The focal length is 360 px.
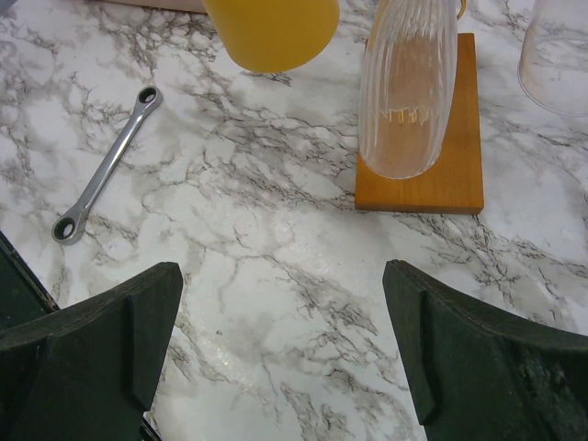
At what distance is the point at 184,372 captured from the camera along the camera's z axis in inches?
13.96

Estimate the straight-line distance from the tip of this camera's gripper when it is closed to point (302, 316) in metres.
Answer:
0.215

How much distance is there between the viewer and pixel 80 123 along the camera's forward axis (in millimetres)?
497

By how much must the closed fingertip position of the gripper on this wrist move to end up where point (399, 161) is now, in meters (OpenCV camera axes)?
(0.070, -0.058, 0.074)

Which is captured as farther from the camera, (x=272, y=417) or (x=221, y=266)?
(x=221, y=266)

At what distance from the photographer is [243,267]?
0.379 metres

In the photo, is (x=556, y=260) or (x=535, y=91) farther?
(x=535, y=91)

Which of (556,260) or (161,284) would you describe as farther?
(556,260)

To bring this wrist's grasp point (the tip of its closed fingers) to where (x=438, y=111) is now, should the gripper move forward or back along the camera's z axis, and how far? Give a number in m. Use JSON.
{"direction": "forward", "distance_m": 0.043}

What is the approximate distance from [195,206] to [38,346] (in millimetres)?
358

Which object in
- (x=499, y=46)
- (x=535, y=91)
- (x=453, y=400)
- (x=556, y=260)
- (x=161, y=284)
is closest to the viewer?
(x=453, y=400)

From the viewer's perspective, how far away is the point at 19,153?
0.500 metres

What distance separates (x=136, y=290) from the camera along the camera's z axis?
108 mm

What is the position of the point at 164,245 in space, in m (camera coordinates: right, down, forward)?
(-0.148, 0.026, 0.406)

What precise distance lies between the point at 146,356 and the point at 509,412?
0.329 ft

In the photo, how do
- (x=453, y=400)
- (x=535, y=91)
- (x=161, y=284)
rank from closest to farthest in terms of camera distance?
1. (x=453, y=400)
2. (x=161, y=284)
3. (x=535, y=91)

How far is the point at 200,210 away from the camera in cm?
41.3

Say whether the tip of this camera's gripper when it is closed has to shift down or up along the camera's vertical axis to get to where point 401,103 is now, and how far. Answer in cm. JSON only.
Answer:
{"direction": "up", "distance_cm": 8.3}

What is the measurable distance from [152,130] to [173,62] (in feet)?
0.364

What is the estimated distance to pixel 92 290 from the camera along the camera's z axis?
405 millimetres

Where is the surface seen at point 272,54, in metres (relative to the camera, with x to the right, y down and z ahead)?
(-0.015, -0.103, 0.221)

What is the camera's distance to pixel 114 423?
0.095 meters

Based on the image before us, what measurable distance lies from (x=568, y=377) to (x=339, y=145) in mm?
372

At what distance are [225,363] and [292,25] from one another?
29.6 cm

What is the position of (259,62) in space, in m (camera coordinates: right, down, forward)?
(-0.023, -0.101, 0.229)

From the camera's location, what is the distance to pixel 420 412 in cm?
11.2

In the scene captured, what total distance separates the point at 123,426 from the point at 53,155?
1.646 ft
